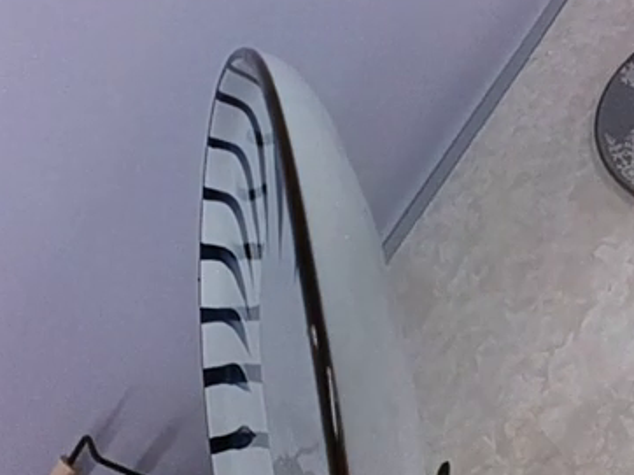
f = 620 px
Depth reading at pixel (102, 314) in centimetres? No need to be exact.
roughly 50 centimetres
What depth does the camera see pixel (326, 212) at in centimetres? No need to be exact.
roughly 8 centimetres
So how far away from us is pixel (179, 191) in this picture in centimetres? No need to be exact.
roughly 51 centimetres
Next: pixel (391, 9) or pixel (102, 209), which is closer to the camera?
pixel (102, 209)
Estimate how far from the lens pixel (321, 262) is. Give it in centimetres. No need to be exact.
roughly 8 centimetres
